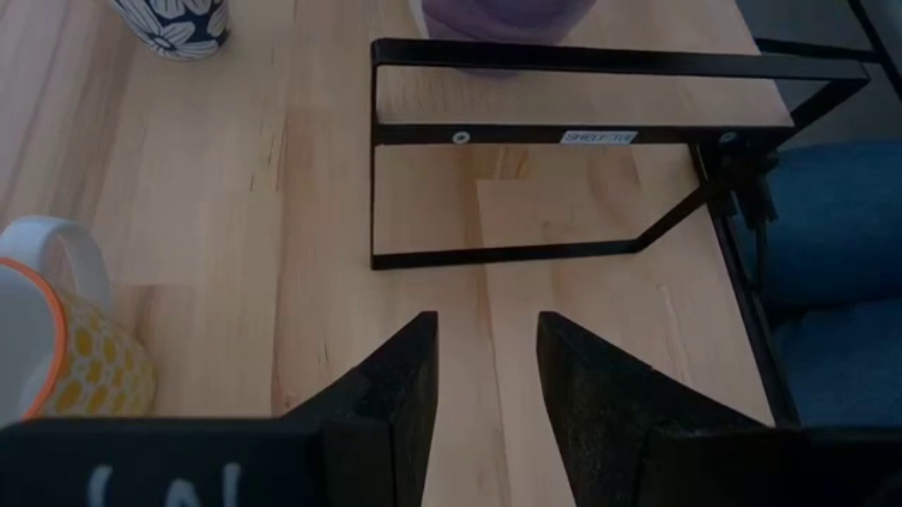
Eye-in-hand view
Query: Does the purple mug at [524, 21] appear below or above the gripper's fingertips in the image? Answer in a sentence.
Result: In the image, the purple mug at [524, 21] is above the gripper's fingertips.
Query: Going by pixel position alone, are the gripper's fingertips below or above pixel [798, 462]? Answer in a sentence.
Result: The gripper's fingertips appear above pixel [798, 462] in the photo.
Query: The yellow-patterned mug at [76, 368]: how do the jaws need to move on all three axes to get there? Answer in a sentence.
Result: The gripper-frame move from the fingertips to the yellow-patterned mug at [76, 368] is 15.4 centimeters to the left, 4.2 centimeters down and 5.0 centimeters forward.
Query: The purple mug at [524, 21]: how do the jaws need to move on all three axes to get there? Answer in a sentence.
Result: The gripper-frame move from the fingertips to the purple mug at [524, 21] is 1.4 centimeters to the right, 7.9 centimeters up and 8.1 centimeters forward.
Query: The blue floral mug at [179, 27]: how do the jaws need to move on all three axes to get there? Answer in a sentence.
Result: The gripper-frame move from the fingertips to the blue floral mug at [179, 27] is 20.0 centimeters to the left, 9.9 centimeters up and 24.9 centimeters forward.
